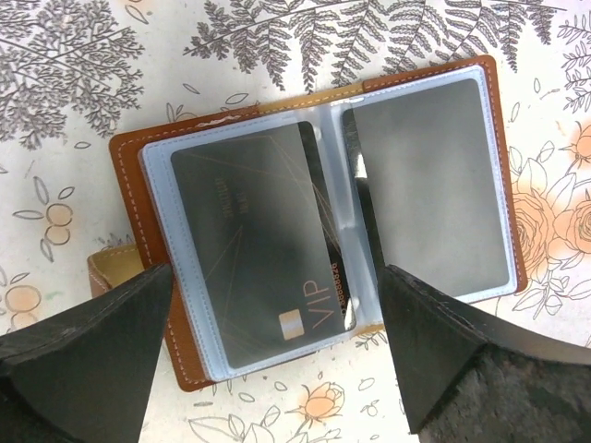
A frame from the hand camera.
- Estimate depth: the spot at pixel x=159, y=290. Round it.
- ~13 centimeters.
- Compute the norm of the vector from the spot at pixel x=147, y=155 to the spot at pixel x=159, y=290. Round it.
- ~5 centimeters.
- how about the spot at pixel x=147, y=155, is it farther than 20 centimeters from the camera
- Nope.
